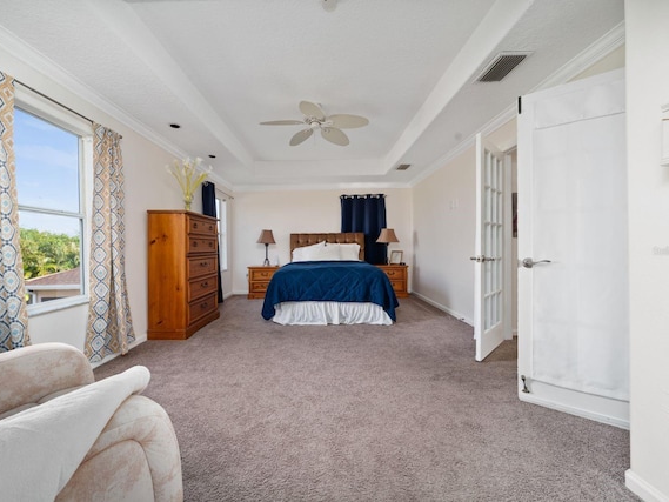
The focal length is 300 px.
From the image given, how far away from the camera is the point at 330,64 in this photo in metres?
2.47

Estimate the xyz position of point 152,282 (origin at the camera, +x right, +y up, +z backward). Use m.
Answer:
(-1.98, -0.34, -3.11)

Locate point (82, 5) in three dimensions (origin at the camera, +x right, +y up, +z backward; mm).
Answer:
(-1360, 1325, -1537)

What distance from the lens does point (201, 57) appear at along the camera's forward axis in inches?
91.3

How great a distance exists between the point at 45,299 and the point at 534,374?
345 cm

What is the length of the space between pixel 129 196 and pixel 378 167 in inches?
152

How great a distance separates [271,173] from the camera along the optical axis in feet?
17.6

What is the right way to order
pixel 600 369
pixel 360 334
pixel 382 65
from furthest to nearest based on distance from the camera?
pixel 360 334 > pixel 382 65 > pixel 600 369

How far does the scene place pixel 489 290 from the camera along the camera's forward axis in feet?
8.91

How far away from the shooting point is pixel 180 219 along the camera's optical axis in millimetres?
3147

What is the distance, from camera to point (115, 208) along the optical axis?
2.58 meters

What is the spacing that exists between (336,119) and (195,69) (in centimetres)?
130

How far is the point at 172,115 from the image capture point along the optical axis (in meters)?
2.78

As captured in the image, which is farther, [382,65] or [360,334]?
[360,334]

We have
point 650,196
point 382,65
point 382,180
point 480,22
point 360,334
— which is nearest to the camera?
point 650,196

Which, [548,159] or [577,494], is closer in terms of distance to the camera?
[577,494]

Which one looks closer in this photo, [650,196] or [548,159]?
[650,196]

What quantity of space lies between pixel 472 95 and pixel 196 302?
3489mm

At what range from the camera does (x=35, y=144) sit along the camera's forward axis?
2051 mm

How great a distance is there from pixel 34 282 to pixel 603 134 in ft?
12.4

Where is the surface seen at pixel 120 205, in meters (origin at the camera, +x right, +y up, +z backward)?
(-1.99, 0.42, -2.65)

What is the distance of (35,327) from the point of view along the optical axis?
1.94 metres

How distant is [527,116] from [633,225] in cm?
99
